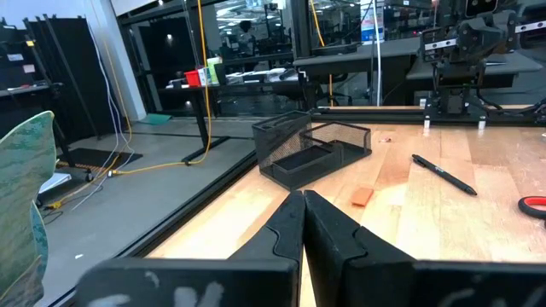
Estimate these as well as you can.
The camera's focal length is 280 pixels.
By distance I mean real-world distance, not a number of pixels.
How far off is the spot at pixel (463,108) from the spot at pixel (18,86)? approx. 3.10 metres
I want to know how far the spot at pixel (18,86) is from the camera. approx. 2.28 metres
Report the depth value at the spot at pixel (260,64). approx. 3.54 metres
Which is nearer to the camera, would you say: the spot at pixel (186,144) or the spot at pixel (456,179)? the spot at pixel (456,179)
